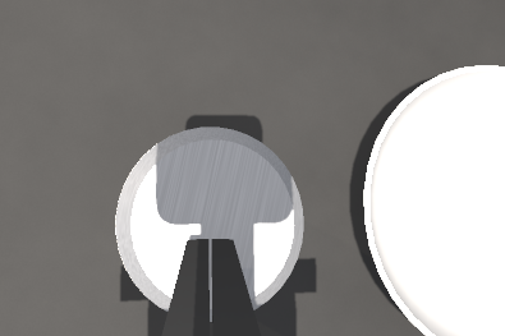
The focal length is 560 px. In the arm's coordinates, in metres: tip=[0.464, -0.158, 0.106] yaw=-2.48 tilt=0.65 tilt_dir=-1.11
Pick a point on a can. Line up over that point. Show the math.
Can: pixel (209, 205)
Spot straight below the gripper: (205, 242)
Gap right in the image ≈ 0.002 m
Gap up in the image ≈ 0.010 m
Image right, in the arm's axes = (cos(yaw), sin(yaw)) = (cos(-2.48), sin(-2.48)) = (-0.789, -0.614)
Image up, in the arm's axes = (-sin(yaw), cos(yaw)) = (0.614, -0.789)
Move = gap right × image right + gap up × image up = 0.002 × (-0.789, -0.614) + 0.010 × (0.614, -0.789) = (0.005, -0.009) m
Target = tip + move = (0.464, -0.158) + (0.005, -0.009) = (0.469, -0.167) m
Distance to move = √(0.005² + (-0.009)²) = 0.010 m
Lined up to begin with (within 0.02 m)? 0.010 < 0.02, so yes
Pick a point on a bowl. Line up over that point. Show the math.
Bowl: pixel (500, 217)
Spot straight below the gripper: (205, 242)
Gap right in the image ≈ 0.180 m
Gap up in the image ≈ -0.003 m
Image right, in the arm's axes = (cos(yaw), sin(yaw)) = (cos(-2.48), sin(-2.48)) = (-0.789, -0.614)
Image up, in the arm's axes = (-sin(yaw), cos(yaw)) = (0.614, -0.789)
Move = gap right × image right + gap up × image up = 0.180 × (-0.789, -0.614) + (-0.003) × (0.614, -0.789) = (-0.144, -0.108) m
Target = tip + move = (0.464, -0.158) + (-0.144, -0.108) = (0.320, -0.266) m
Distance to move = √((-0.144)² + (-0.108)²) = 0.180 m
Lined up to begin with (within 0.02 m)? 0.180 ≥ 0.02, so no
